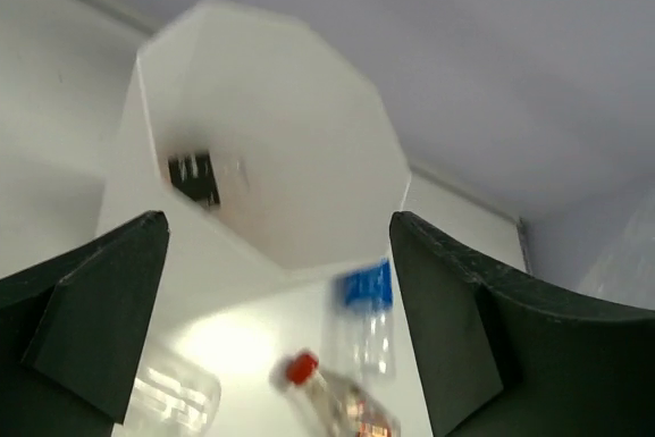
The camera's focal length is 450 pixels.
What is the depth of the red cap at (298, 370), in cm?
50.3
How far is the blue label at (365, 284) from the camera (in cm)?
62.2
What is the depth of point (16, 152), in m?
0.475
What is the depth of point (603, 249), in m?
0.867
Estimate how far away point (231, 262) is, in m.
0.279
